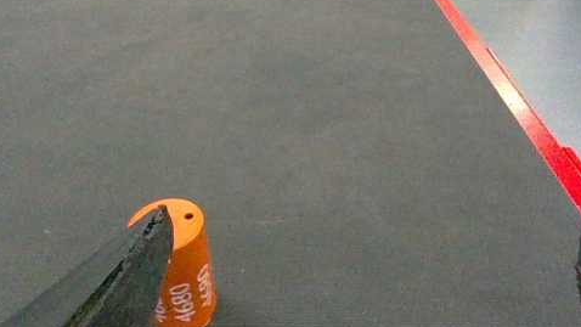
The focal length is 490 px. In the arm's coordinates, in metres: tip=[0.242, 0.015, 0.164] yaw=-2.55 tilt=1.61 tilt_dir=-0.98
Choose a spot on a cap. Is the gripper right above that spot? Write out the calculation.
Cap: pixel (185, 269)
Going straight down, the gripper lands: below the picture
Error right in the picture ~ -0.084 m
Error up in the picture ~ 0.125 m
Picture right, in the arm's axes = (cos(yaw), sin(yaw)) = (cos(-2.55), sin(-2.55)) = (-0.830, -0.558)
Picture up, in the arm's axes = (-sin(yaw), cos(yaw)) = (0.558, -0.830)
Move = error right * picture right + error up * picture up = -0.084 * (-0.830, -0.558) + 0.125 * (0.558, -0.830) = (0.139, -0.057) m
Target = tip + move = (0.242, 0.015) + (0.139, -0.057) = (0.381, -0.042) m
Length of the move = sqrt(0.139**2 + (-0.057)**2) = 0.150 m
Lined up (within 0.02 m)? 0.150 >= 0.02, so no
